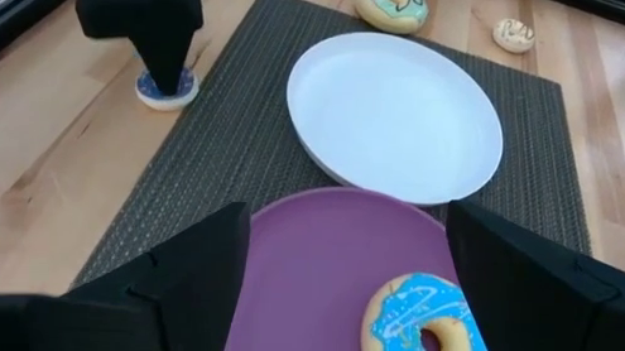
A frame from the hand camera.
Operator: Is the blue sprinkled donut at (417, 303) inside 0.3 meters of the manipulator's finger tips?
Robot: Yes.
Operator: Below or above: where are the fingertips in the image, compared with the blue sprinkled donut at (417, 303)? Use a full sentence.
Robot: The fingertips appear above the blue sprinkled donut at (417, 303) in the image.
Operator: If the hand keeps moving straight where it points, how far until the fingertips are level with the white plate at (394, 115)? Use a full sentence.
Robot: The axial distance from the jaws to the white plate at (394, 115) is 27 centimeters.
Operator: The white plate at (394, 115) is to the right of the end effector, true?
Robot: Yes.
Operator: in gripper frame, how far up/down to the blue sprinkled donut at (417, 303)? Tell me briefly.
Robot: Move the gripper 11 centimeters down.
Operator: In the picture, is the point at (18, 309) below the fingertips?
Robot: Yes.
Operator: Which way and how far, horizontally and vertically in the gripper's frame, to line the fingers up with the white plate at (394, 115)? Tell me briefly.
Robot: It's 6 centimeters right and 4 centimeters down.
